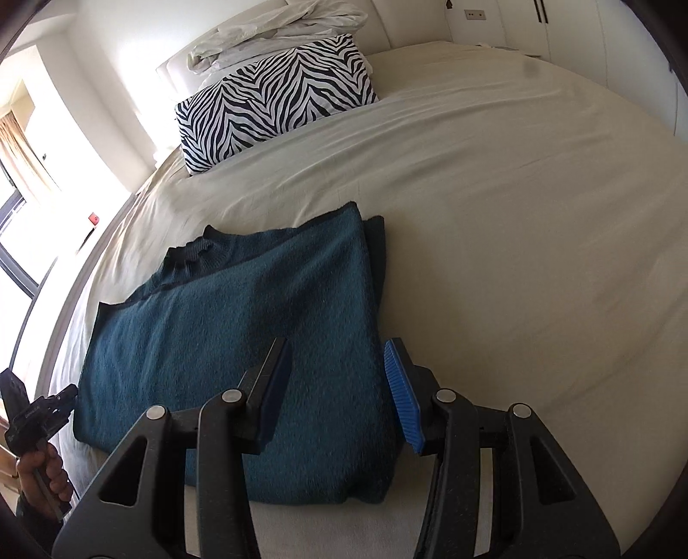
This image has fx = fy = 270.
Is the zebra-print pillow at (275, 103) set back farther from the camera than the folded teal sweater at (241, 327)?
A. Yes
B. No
A
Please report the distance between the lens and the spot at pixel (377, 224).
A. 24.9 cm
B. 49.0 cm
A
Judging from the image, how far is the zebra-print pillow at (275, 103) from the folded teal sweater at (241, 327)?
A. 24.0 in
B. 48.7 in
A
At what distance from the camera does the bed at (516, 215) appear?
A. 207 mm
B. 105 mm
A
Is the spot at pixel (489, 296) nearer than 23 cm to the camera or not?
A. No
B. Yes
B
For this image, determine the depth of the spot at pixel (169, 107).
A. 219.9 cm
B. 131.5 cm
B
